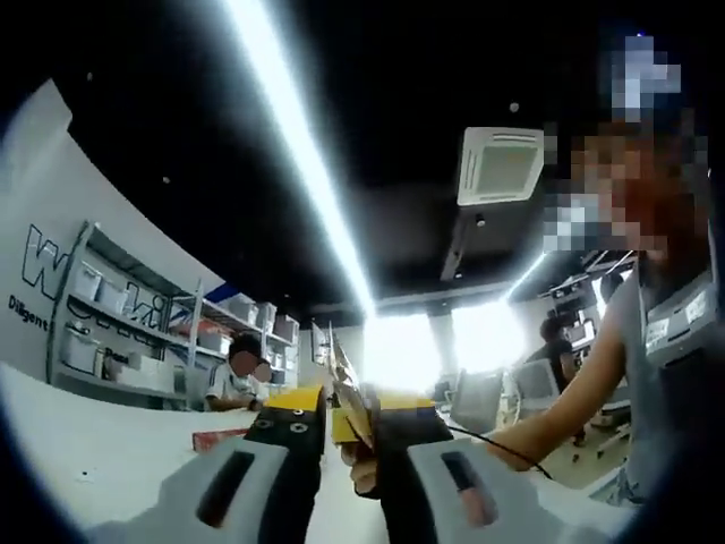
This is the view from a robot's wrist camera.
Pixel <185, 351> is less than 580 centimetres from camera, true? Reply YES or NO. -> YES
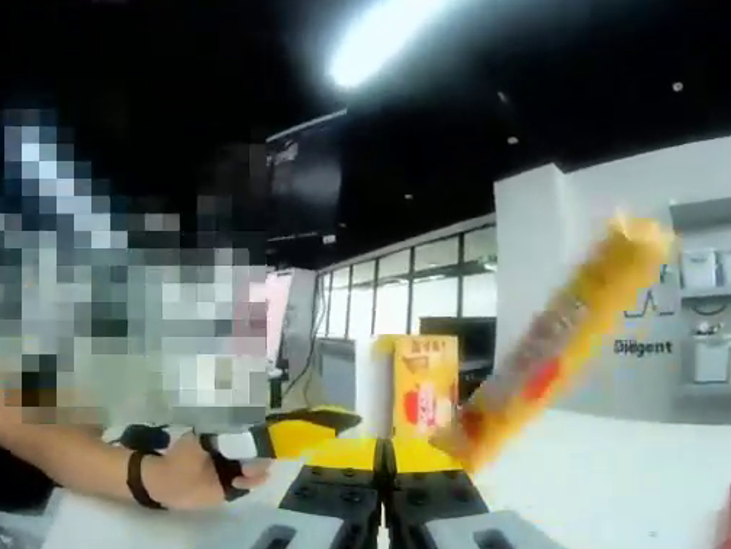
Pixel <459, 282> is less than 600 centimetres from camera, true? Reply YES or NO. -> YES
